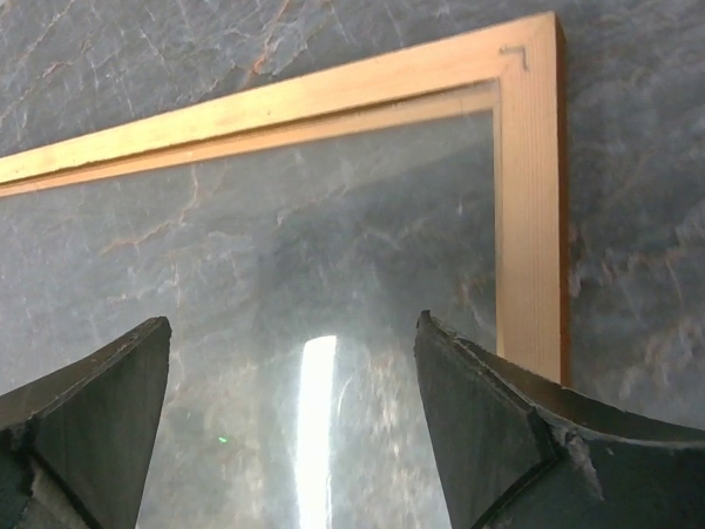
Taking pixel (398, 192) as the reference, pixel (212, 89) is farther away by 4.2 cm.
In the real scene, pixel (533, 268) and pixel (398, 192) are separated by 5.8 cm, point to point.
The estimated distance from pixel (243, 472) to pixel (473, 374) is 15.5 cm.
